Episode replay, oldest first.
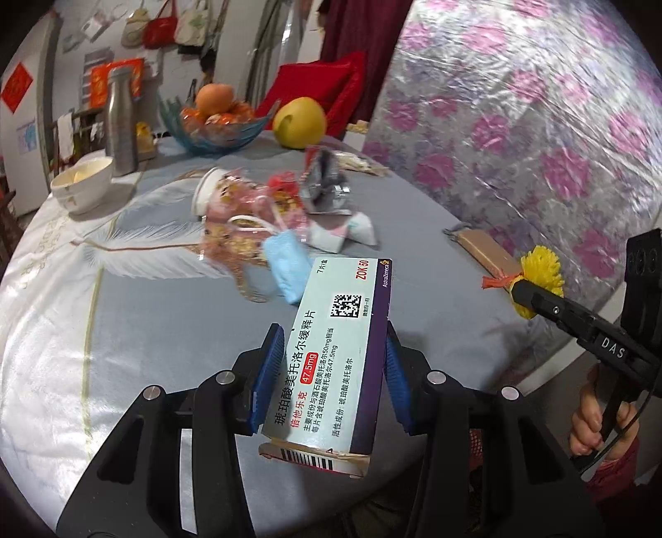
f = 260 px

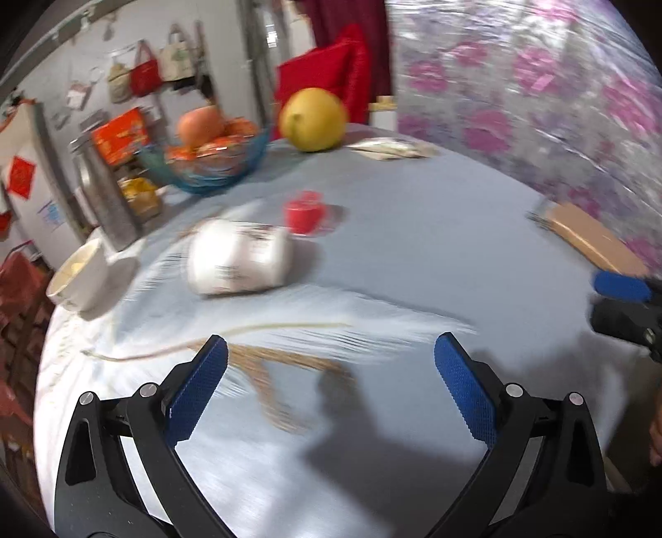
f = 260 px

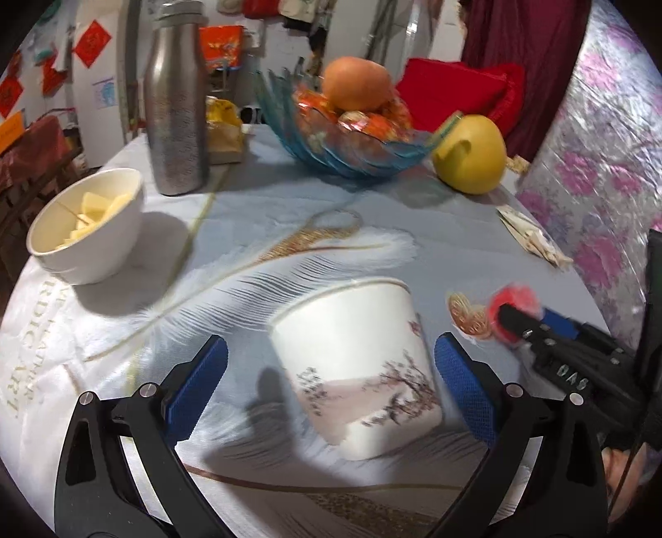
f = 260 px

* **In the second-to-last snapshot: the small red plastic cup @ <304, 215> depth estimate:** 25.3 centimeters
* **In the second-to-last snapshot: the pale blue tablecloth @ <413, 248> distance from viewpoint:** 23.0 centimeters
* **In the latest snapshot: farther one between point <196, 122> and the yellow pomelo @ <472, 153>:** the yellow pomelo @ <472, 153>
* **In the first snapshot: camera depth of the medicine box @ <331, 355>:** 10.2 centimeters
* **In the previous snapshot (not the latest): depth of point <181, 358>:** 17.0 centimeters
